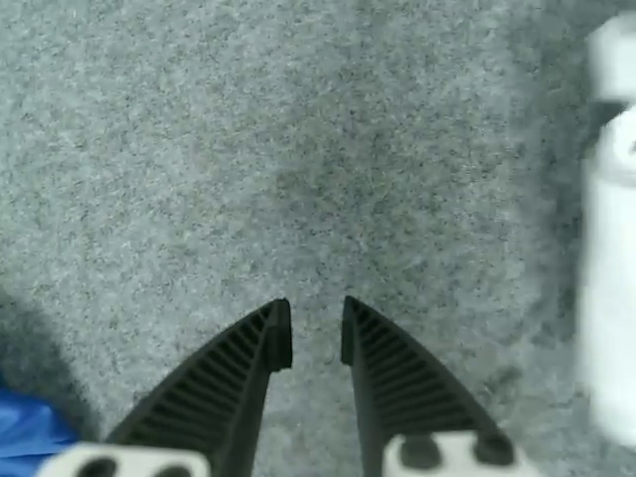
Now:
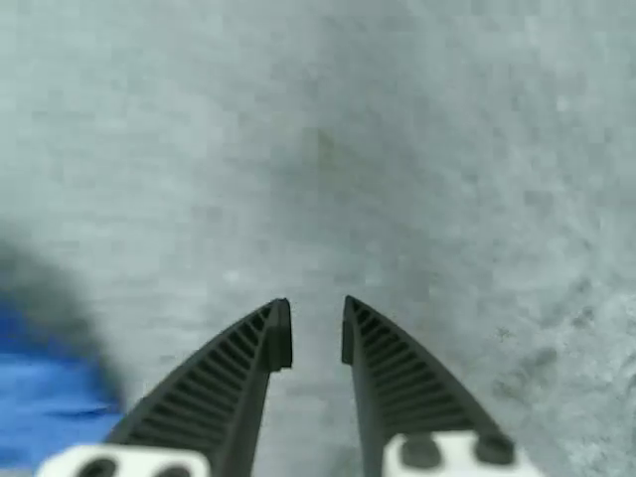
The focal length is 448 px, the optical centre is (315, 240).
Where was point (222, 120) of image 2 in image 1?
[198, 164]
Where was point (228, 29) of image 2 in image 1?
[201, 82]
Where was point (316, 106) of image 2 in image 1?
[284, 148]
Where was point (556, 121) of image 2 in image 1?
[507, 153]
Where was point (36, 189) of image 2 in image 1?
[26, 234]
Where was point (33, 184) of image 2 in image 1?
[23, 230]
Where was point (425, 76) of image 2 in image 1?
[383, 117]
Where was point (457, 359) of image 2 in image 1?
hidden
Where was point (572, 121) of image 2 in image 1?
[522, 152]
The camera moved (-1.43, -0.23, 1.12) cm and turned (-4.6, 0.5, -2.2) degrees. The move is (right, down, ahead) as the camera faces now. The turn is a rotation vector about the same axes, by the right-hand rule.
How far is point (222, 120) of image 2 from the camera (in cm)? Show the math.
Match in image 1: (198, 164)
Lens distortion: small
With the camera's turn undone = (198, 164) rotated by (4.6, -0.5, 2.2) degrees = (195, 122)
Disparity in x = 195 - 222 = -27 px
Pixels from centre = 195 - 315 = -120 px
Depth = (focal length * move right - pixels from centre * move ahead) / disparity = (448 * (-1.43) - (-120) * 1.12) / (-27) = (-640.64 - (-134.4)) / (-27) = -506.24 / (-27) = 18.7 cm
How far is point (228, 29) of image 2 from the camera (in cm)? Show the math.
Match in image 1: (201, 82)
Lens distortion: small
With the camera's turn undone = (201, 82) rotated by (4.6, -0.5, 2.2) degrees = (200, 35)
Disparity in x = 200 - 228 = -28 px
Pixels from centre = 200 - 315 = -115 px
Depth = (focal length * move right - pixels from centre * move ahead) / disparity = (448 * (-1.43) - (-115) * 1.12) / (-28) = (-640.64 - (-128.8)) / (-28) = -511.84 / (-28) = 18.3 cm
